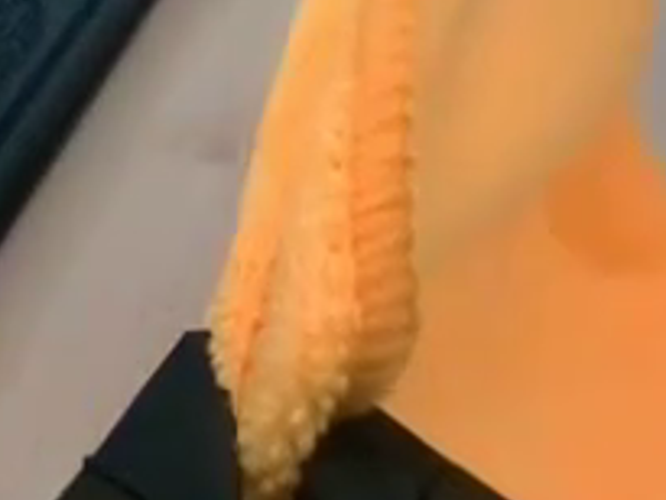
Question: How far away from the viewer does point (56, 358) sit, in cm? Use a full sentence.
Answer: From the viewpoint of this photo, point (56, 358) is 29 centimetres away.

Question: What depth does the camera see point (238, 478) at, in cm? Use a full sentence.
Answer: From the lens, point (238, 478) is about 8 centimetres away.

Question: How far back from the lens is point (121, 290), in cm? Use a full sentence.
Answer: The estimated depth of point (121, 290) from the camera is 31 centimetres.

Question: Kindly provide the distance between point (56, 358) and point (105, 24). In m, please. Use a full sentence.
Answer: Point (105, 24) lies at a distance from point (56, 358) of about 0.14 metres.

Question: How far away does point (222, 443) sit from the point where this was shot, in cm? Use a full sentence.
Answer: From where the picture was taken, point (222, 443) is about 8 centimetres away.

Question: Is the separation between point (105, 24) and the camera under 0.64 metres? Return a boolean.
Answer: True

